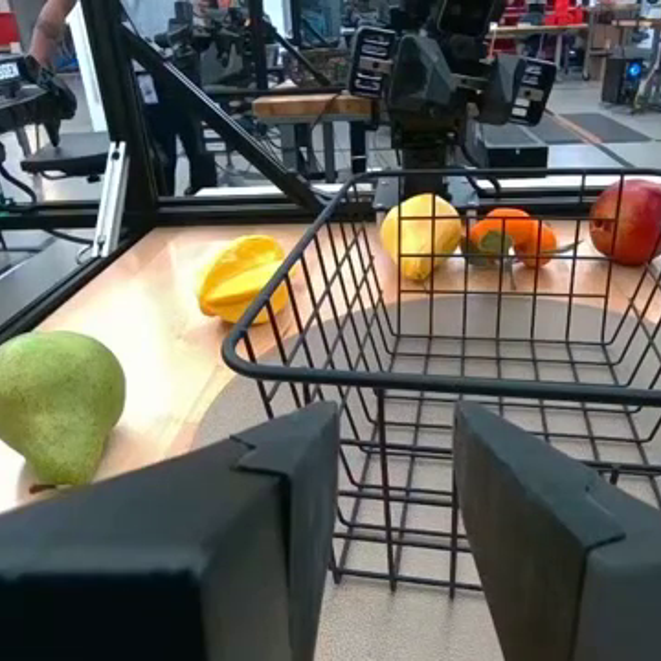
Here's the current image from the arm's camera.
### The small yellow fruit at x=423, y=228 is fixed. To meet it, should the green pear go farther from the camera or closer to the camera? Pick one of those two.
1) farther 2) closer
1) farther

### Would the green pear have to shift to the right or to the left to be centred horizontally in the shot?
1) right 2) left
1) right

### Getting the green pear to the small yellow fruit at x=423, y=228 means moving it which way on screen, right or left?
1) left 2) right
2) right

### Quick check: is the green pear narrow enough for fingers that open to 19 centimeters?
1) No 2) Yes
2) Yes

